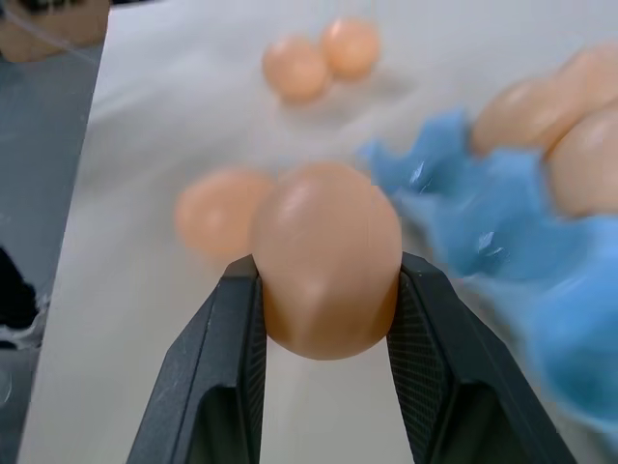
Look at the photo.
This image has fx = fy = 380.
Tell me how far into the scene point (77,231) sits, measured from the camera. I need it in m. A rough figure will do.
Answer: Maybe 0.23m.
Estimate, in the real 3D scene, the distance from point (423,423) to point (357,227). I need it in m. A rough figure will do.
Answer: roughly 0.04m
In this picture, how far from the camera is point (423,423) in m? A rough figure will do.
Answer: Looks like 0.07m.
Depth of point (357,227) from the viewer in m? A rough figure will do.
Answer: 0.08m from the camera.
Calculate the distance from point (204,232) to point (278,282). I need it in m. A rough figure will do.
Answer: About 0.10m, straight-line.
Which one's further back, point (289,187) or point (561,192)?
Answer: Point (561,192), by depth.
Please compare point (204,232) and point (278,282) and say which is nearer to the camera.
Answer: It looks like point (278,282) is nearer.
